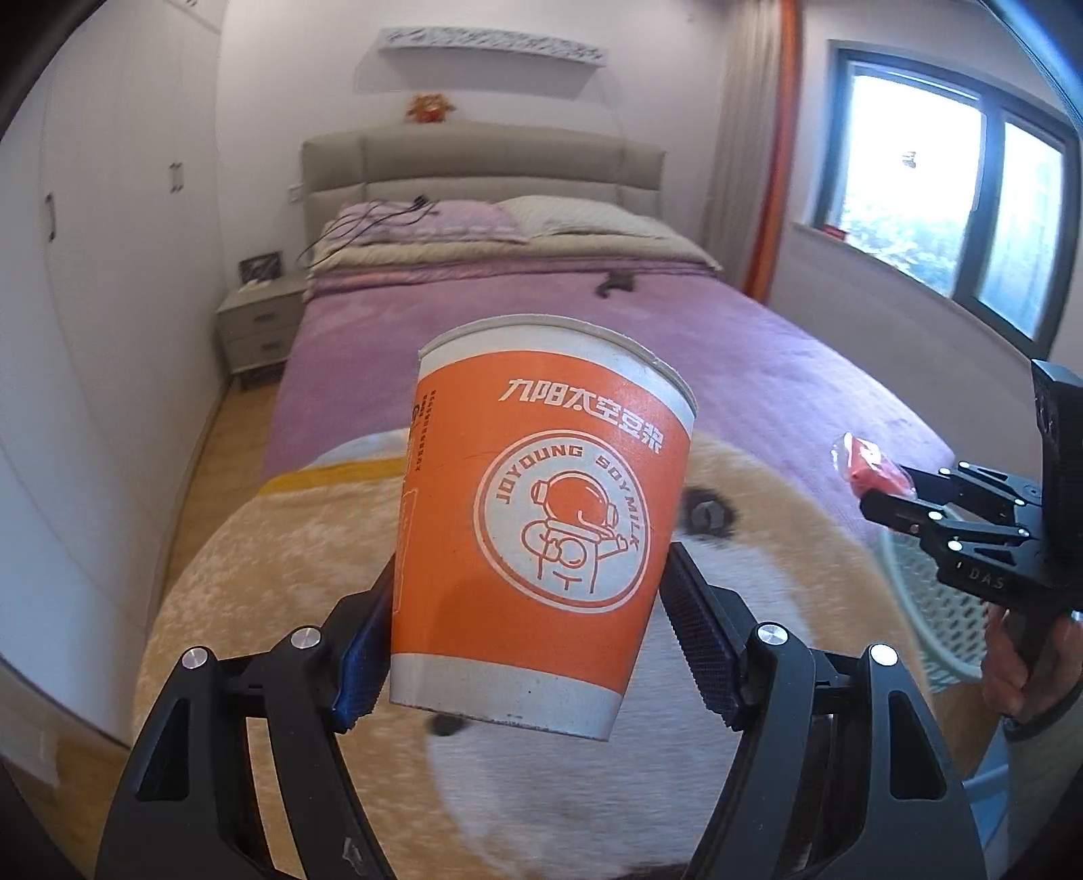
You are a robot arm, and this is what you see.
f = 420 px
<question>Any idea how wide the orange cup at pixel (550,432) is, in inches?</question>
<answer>2.4 inches</answer>
